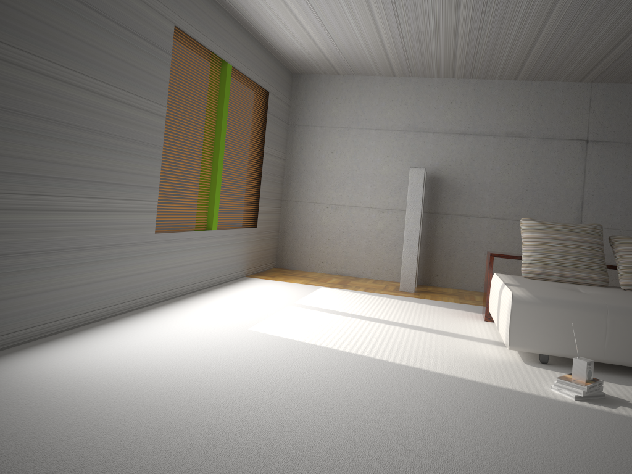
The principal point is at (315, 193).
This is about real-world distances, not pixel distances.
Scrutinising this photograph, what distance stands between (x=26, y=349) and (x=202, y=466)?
1876 mm

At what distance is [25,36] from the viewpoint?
3.32 meters

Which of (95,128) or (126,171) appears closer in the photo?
(95,128)

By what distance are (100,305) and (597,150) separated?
6.82m

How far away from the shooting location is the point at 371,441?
2498 millimetres

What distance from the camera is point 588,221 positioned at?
7722 millimetres

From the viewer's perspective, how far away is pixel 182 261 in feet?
18.3

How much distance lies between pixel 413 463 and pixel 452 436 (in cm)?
41

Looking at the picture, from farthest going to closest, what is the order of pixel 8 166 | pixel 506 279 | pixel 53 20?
pixel 506 279
pixel 53 20
pixel 8 166

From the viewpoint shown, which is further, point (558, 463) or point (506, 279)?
point (506, 279)

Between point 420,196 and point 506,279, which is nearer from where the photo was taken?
point 506,279

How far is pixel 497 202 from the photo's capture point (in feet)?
26.3

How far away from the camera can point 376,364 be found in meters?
3.76

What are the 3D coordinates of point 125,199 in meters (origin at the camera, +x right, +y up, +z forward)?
(-1.57, -0.05, 4.49)

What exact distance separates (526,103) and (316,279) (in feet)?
13.1

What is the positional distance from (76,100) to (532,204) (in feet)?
20.9

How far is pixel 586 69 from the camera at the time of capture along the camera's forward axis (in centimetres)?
716

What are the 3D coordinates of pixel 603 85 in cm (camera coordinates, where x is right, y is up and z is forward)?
(408, 153, 775)

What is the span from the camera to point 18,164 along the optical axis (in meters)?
3.35

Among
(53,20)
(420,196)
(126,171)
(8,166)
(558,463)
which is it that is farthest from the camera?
(420,196)

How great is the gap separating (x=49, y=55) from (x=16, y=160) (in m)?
0.73

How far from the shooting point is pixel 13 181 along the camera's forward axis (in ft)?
10.9

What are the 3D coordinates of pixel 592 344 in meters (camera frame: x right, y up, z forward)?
(2.04, -1.11, 4.02)
